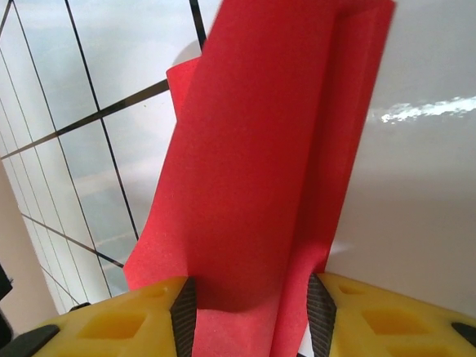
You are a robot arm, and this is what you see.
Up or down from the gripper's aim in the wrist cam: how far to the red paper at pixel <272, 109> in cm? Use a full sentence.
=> The TCP, moving up or down in the tool frame to center on the red paper at pixel <272, 109>, needs to go 5.2 centimeters up.
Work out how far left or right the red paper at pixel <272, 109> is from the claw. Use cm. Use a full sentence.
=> The left/right displacement of the red paper at pixel <272, 109> relative to the tool tip is 0.4 centimeters right.
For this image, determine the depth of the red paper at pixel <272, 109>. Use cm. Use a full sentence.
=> The range from the camera to the red paper at pixel <272, 109> is 7.3 centimeters.
